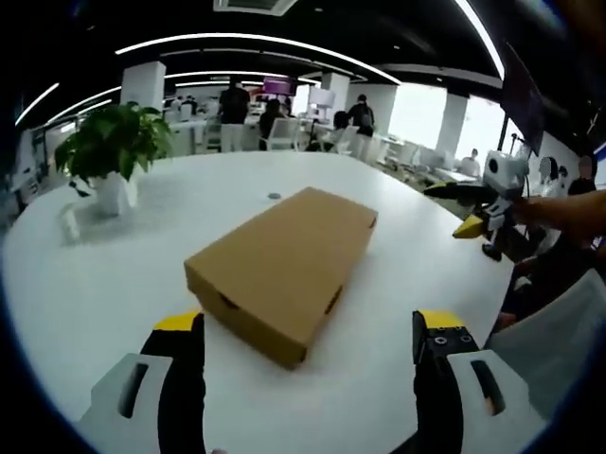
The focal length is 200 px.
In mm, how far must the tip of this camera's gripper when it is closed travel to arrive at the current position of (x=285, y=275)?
79

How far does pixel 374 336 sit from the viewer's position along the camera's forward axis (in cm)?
24.1

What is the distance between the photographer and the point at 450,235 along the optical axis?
53.3cm

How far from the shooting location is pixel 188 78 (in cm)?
413.6

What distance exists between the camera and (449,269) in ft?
1.278

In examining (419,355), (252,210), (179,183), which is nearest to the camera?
(419,355)

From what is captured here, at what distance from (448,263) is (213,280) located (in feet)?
1.630

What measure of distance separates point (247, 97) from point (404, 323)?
300.8cm

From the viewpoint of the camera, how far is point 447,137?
360.6 centimetres

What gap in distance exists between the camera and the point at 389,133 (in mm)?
4957

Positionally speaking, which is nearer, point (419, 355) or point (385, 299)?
point (419, 355)

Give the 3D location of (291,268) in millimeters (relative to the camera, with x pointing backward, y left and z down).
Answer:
(-211, 20, 45)

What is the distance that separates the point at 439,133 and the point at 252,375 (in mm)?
5377

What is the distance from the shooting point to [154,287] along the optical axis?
9.34 inches

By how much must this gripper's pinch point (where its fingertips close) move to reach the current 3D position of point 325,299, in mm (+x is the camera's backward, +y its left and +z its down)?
(-58, -17, 19)

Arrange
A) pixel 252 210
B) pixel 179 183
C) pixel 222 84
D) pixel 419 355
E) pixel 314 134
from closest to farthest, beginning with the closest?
pixel 419 355, pixel 252 210, pixel 179 183, pixel 314 134, pixel 222 84

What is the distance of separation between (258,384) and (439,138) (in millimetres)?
5356

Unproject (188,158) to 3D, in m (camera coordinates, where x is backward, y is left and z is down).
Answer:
(-0.821, 0.598, -0.336)

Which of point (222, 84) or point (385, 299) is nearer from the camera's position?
point (385, 299)

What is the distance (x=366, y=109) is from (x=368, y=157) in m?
0.942

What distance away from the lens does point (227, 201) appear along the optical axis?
49.8cm

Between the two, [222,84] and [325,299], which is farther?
[222,84]

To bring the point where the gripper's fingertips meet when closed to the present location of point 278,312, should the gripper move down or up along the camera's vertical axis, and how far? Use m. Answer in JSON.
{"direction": "down", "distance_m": 0.025}

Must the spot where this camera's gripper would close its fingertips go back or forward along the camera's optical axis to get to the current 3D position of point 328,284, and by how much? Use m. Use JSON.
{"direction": "forward", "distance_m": 0.075}

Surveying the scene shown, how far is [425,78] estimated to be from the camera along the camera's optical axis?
11.402 feet

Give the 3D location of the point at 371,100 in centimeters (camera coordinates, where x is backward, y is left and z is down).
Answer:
(-517.8, -193.2, -393.6)

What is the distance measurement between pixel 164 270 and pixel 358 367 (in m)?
0.331
